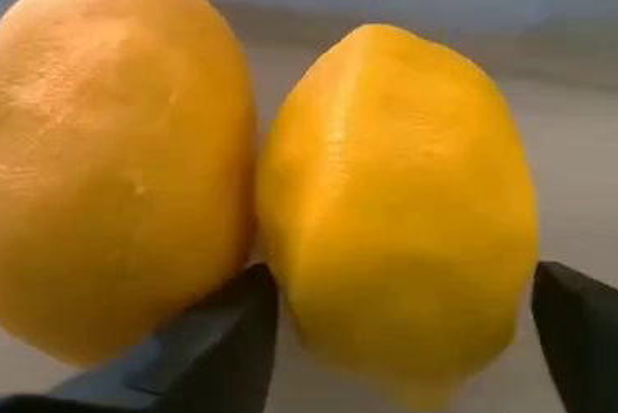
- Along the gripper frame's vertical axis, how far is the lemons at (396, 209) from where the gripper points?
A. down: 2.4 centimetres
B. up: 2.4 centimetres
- B
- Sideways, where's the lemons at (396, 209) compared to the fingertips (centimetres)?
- Left: 0.5 centimetres.
